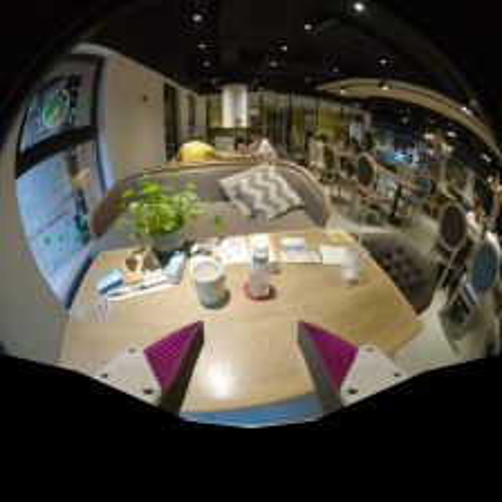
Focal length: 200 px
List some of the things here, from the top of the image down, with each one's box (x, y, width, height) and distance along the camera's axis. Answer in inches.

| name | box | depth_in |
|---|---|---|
| green potted plant | [365, 130, 11, 20] | 188.7 |
| round back chair | [307, 137, 11, 24] | 138.4 |
| round back chair | [323, 143, 13, 30] | 104.1 |
| round back chair | [356, 152, 20, 36] | 80.8 |
| gray sofa | [90, 159, 242, 101] | 59.5 |
| gray zigzag pillow | [235, 166, 70, 56] | 54.6 |
| green potted plant | [117, 170, 87, 90] | 22.2 |
| gray tufted armchair | [361, 233, 76, 81] | 33.3 |
| clear plastic bottle | [249, 240, 22, 56] | 19.4 |
| clear plastic cup | [341, 242, 29, 38] | 21.4 |
| blue and white box | [164, 251, 22, 34] | 23.1 |
| white mug | [190, 260, 36, 45] | 20.8 |
| blue and white box | [96, 269, 27, 27] | 20.8 |

